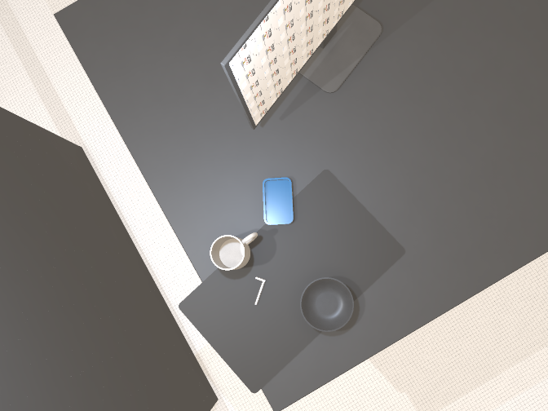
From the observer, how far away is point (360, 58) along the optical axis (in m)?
1.217

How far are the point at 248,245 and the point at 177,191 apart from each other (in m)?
0.222

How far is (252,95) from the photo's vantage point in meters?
0.969

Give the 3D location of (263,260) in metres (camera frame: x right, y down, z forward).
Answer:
(-0.024, 0.131, 1.188)

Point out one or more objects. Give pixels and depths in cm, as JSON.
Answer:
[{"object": "mug", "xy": [231, 251], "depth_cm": 119.3}, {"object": "tray", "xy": [277, 201], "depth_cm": 119.9}, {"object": "bowl", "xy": [326, 304], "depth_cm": 116.0}]

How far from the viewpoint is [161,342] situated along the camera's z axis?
1720 mm

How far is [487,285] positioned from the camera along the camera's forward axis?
114.0cm

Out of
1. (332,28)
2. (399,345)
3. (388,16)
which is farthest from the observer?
(399,345)

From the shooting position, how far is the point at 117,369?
1328 mm

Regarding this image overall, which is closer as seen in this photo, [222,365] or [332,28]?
[332,28]

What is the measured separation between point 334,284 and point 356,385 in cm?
91.9

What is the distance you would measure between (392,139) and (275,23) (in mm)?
486

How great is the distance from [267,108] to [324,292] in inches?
17.42

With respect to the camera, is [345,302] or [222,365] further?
[222,365]

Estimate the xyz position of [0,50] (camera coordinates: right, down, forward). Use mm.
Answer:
(-1179, -666, 2182)

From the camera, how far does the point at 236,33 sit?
1.261 m

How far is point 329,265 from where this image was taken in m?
1.174

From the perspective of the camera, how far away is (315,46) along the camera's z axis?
3.668 ft
